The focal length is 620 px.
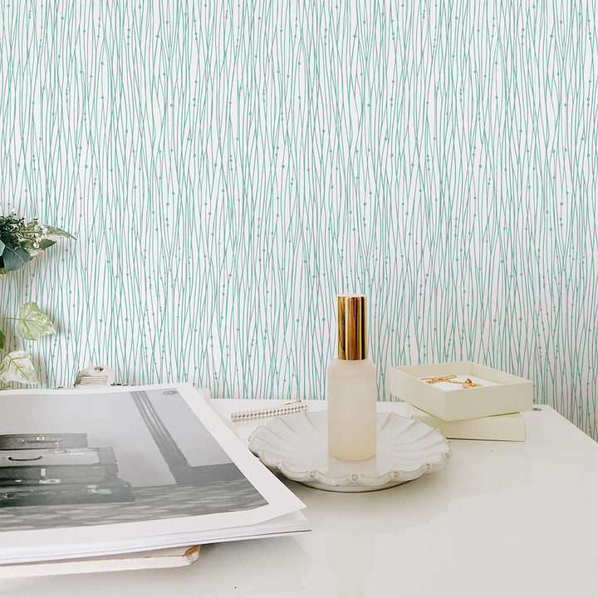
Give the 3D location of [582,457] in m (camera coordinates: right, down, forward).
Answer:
(0.31, 0.18, 0.69)

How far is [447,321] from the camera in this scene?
1.00 m

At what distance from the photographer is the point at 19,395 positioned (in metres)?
0.78

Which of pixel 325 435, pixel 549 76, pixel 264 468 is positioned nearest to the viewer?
pixel 264 468

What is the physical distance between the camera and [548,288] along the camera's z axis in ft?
3.24

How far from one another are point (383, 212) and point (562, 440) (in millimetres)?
432

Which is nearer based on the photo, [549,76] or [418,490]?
[418,490]

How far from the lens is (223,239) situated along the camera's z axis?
1.00 metres

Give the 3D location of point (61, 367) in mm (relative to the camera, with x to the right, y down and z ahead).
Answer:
(-395, 114, 1034)

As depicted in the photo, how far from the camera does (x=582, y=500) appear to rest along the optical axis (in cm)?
57

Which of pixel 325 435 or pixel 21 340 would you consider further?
pixel 21 340

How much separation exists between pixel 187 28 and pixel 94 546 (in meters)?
0.82

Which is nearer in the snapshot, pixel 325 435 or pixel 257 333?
pixel 325 435

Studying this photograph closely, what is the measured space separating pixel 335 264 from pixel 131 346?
36cm

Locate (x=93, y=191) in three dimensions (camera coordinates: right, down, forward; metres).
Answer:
(-0.33, -0.17, 1.00)

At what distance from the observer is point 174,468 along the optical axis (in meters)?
0.55

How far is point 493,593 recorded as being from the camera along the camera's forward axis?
0.42 meters

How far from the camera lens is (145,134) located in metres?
0.99

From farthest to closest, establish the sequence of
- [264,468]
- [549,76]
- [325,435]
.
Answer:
[549,76]
[325,435]
[264,468]

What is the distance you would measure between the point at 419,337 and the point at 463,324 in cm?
7

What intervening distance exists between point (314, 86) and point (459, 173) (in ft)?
0.87

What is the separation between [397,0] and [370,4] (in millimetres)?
43

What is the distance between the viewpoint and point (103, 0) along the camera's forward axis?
0.99 metres
